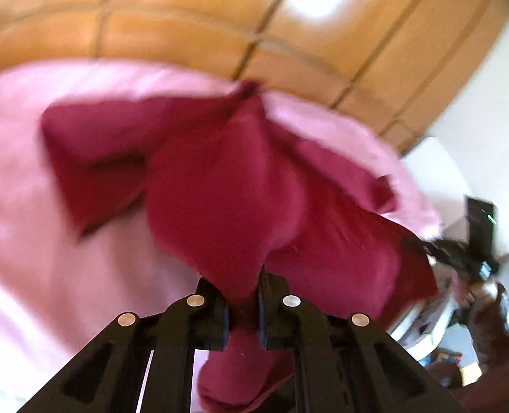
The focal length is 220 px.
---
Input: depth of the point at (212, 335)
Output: The depth at the point at (212, 335) is 6.7 cm.
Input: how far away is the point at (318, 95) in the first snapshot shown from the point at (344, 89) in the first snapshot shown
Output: The point at (344, 89) in the first snapshot shown and the point at (318, 95) in the first snapshot shown sit about 10.0 cm from each other.
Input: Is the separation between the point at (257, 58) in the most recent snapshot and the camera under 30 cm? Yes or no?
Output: no
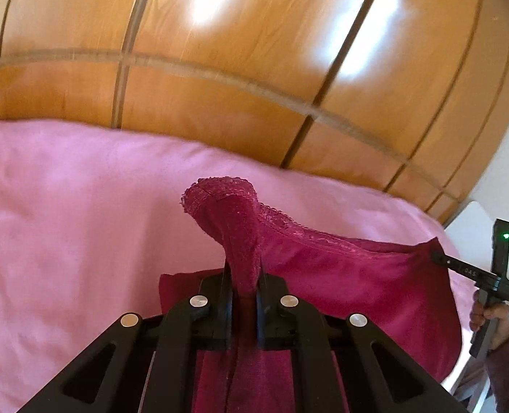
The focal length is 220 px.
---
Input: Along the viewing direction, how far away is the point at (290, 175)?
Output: Measured from the camera, the point at (290, 175) is 44.3 cm away.
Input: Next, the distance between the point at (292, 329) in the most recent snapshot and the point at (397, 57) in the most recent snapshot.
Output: The point at (292, 329) in the most recent snapshot and the point at (397, 57) in the most recent snapshot are 54.0 cm apart.
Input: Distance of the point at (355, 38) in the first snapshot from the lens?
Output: The camera is separated from the point at (355, 38) in the first snapshot by 45.7 cm.
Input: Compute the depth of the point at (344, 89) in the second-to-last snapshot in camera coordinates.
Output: Measured from the camera, the point at (344, 89) in the second-to-last snapshot is 62.8 cm away.
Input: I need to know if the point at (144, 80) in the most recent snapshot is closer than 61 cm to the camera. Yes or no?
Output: yes
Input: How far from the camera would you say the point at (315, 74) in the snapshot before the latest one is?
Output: The distance from the camera to the point at (315, 74) in the snapshot before the latest one is 55.9 cm.
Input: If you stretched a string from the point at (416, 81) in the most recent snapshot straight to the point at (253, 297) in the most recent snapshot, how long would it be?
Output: The distance of the point at (416, 81) in the most recent snapshot from the point at (253, 297) in the most recent snapshot is about 59.2 cm.
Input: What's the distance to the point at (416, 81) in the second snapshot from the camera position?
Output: From the lens, the point at (416, 81) in the second snapshot is about 36.7 cm away.
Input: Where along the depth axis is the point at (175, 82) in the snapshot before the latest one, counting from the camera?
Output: The point at (175, 82) in the snapshot before the latest one has a depth from the camera of 40.4 cm.
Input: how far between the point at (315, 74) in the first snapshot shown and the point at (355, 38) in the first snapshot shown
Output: The real-world distance between the point at (315, 74) in the first snapshot shown and the point at (355, 38) in the first snapshot shown is approximately 17.7 cm.
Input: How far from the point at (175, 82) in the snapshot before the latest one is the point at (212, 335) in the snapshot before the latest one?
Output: The vector from the point at (212, 335) in the snapshot before the latest one to the point at (175, 82) in the snapshot before the latest one has a length of 48.5 cm.
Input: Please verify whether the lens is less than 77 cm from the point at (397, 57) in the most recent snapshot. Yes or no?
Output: yes
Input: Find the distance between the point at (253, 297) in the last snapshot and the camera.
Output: The point at (253, 297) in the last snapshot is at a depth of 9.2 cm.
